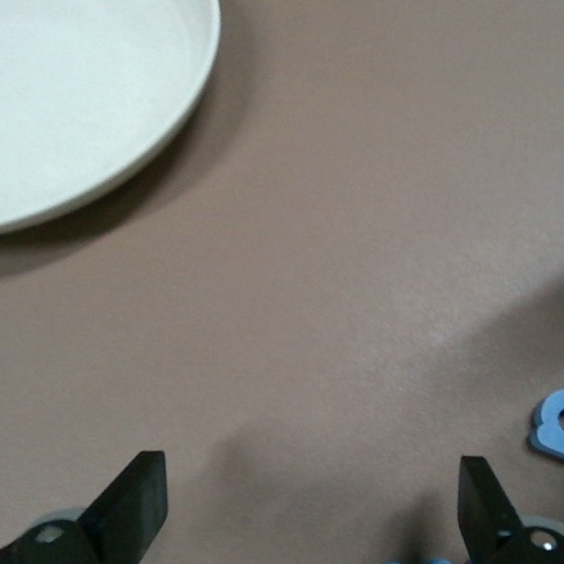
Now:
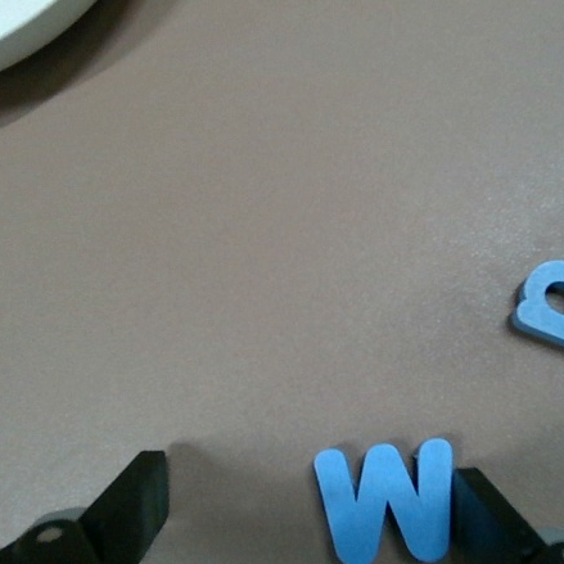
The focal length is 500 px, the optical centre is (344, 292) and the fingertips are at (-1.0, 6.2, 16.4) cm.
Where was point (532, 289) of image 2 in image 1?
[547, 415]
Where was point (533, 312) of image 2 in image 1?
[550, 435]
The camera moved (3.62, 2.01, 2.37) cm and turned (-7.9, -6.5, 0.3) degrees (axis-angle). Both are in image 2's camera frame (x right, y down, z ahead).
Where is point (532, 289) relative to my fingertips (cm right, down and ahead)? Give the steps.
Same point in image 1: (547, 415)
Lens distortion: small
With the camera's turn undone = (547, 415) rotated by (7.9, 6.5, -0.3) degrees = (611, 347)
Parallax in x = 611 - 532 = 79 px
Pixels from centre = 611 - 344 = 267 px
Depth = (focal length * move right - pixels from centre * move ahead) / parallax = (500 * 3.62 - 267 * 2.37) / 79 = (1810 - 632.79) / 79 = 1177.21 / 79 = 14.9 cm
Right of the camera = (x - centre x) * depth / focal length = (532 - 344) * 14.9 / 500 = 5.6 cm
Down from the camera = (y - centre y) * depth / focal length = (289 - 292) * 14.9 / 500 = -0.1 cm
From the fingertips = (right, down, depth) - fingertips = (5.6, -0.1, 14.9) - (-1.0, 6.2, 16.4) = (6.6, -6.3, -1.5) cm
Would the fingertips close on that exact spot? no
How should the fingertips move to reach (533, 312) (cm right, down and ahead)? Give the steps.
Same point in image 1: (550, 435)
Lens distortion: small
With the camera's turn undone = (550, 435) rotated by (7.9, 6.5, -0.3) degrees = (613, 367)
Parallax in x = 613 - 533 = 80 px
Pixels from centre = 613 - 344 = 269 px
Depth = (focal length * move right - pixels from centre * move ahead) / parallax = (500 * 3.62 - 269 * 2.37) / 80 = (1810 - 637.53) / 80 = 1172.47 / 80 = 14.7 cm
Right of the camera = (x - centre x) * depth / focal length = (533 - 344) * 14.7 / 500 = 5.6 cm
Down from the camera = (y - centre y) * depth / focal length = (312 - 292) * 14.7 / 500 = 0.6 cm
From the fingertips = (right, down, depth) - fingertips = (5.6, 0.6, 14.7) - (-1.0, 6.2, 16.4) = (6.6, -5.6, -1.7) cm
Would the fingertips close on that exact spot? no
